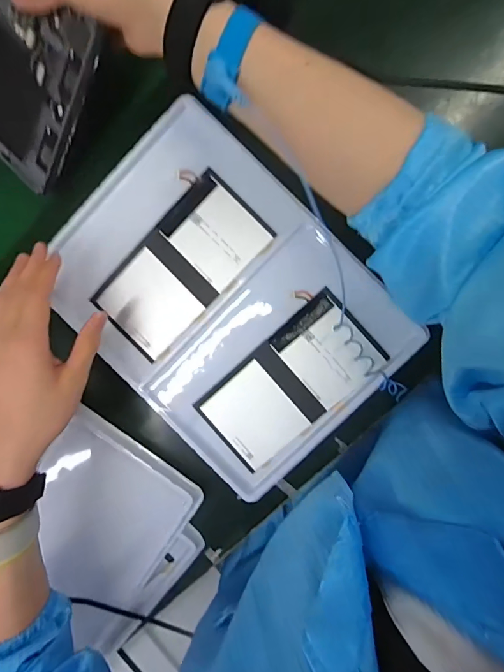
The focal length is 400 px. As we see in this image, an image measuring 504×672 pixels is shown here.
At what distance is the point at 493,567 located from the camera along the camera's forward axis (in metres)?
0.193

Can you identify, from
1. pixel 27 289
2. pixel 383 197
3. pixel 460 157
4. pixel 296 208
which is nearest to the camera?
pixel 460 157

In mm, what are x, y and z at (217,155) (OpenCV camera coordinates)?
(-32, -168, 375)

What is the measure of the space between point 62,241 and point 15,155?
0.099m

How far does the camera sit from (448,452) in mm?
268

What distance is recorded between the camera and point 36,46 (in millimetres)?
341

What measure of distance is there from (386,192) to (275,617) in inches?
11.08

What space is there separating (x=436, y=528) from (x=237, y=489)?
0.209m

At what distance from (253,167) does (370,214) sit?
142 millimetres

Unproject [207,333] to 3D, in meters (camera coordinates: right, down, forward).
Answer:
(-0.044, -0.002, 0.395)

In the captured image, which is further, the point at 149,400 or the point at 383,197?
the point at 149,400

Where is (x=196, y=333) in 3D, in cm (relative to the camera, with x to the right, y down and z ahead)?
(-5.4, -0.2, 39.6)

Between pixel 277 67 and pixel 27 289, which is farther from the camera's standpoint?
pixel 27 289

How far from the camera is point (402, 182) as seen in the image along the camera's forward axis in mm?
247

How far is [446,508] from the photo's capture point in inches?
9.24

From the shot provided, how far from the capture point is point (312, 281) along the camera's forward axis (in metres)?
0.382

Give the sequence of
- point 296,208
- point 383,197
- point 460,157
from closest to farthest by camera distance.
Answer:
point 460,157
point 383,197
point 296,208

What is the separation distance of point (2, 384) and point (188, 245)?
19.6 centimetres

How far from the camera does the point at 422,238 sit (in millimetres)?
242

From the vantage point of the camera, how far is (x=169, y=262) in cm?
39.0

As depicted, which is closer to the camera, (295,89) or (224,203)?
(295,89)

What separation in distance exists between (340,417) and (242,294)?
152 millimetres

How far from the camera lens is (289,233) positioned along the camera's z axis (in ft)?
1.227
